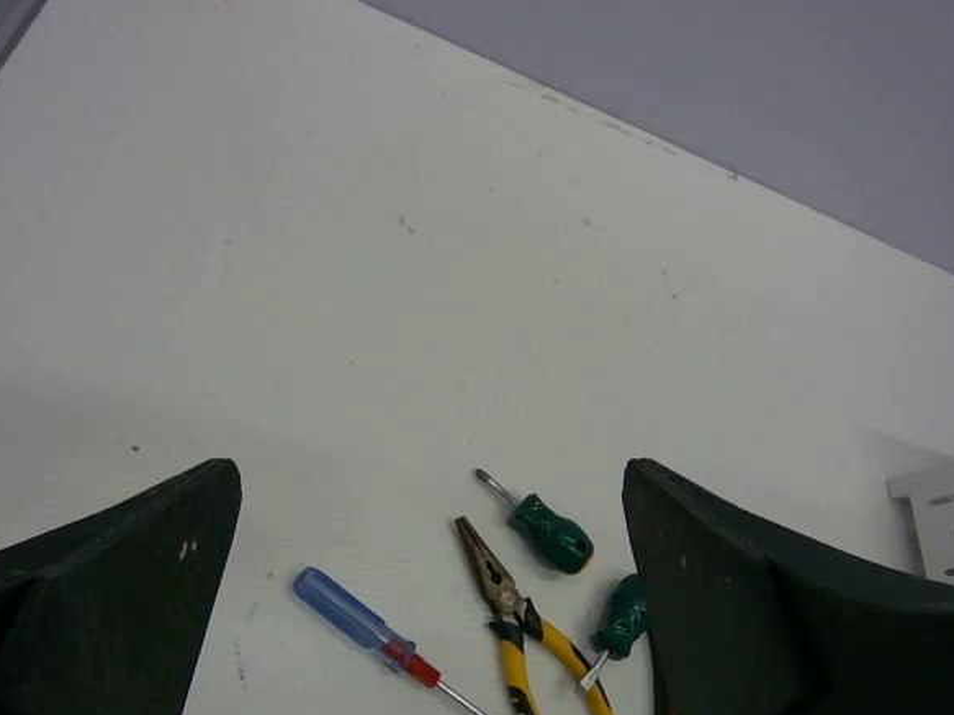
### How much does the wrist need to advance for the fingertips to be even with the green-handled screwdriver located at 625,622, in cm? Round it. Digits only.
7

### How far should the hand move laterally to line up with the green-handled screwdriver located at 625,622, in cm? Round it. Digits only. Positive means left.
-12

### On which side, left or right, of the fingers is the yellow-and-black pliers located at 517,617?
right

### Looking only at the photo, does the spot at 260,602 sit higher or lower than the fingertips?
lower

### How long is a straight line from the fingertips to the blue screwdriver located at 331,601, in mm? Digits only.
249

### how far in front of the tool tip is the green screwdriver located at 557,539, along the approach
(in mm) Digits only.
115

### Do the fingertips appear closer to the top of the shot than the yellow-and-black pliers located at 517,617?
yes

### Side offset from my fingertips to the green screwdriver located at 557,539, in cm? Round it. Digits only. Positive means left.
-7

